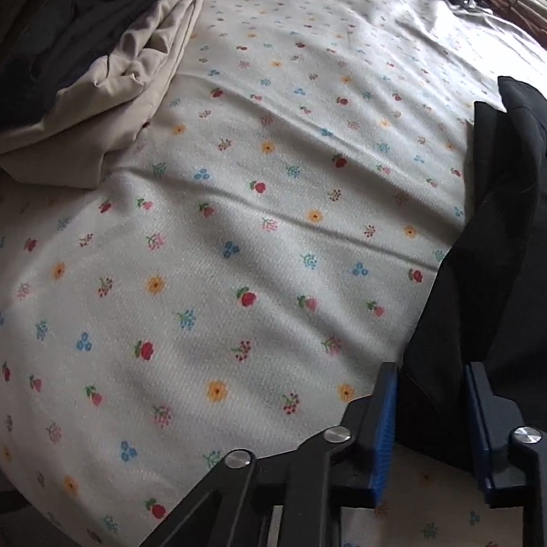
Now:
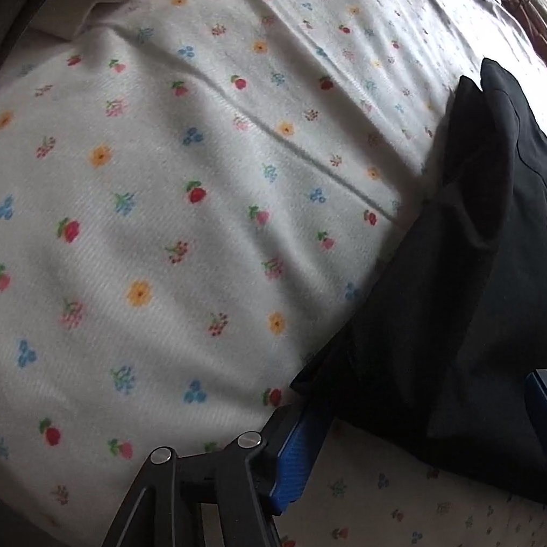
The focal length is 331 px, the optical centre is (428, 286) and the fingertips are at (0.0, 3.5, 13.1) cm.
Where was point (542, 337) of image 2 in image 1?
out of view
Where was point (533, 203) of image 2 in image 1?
out of view
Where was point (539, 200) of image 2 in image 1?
out of view
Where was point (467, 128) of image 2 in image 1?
[494, 155]
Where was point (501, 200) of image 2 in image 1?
[528, 214]
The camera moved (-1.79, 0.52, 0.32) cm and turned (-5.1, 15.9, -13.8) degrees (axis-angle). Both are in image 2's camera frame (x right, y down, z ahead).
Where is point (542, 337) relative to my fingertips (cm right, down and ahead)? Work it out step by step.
Same point in image 1: out of view, so can't triangulate
Depth ~ 18.3 cm
Right of the camera ~ 6.6 cm
Down from the camera ~ 3.0 cm
Offset = (right, down, depth) - fingertips = (6.6, 3.0, 18.3) - (0.0, 3.5, 13.1) = (6.6, -0.5, 5.2) cm
Would the fingertips close on that exact spot? no
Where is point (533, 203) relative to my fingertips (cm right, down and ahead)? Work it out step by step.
Same point in image 1: out of view, so can't triangulate
Depth ~ 21.4 cm
Right of the camera ~ 7.2 cm
Down from the camera ~ -5.7 cm
Offset = (right, down, depth) - fingertips = (7.2, -5.7, 21.4) - (0.0, 3.5, 13.1) = (7.2, -9.2, 8.3) cm
Would the fingertips close on that exact spot? no
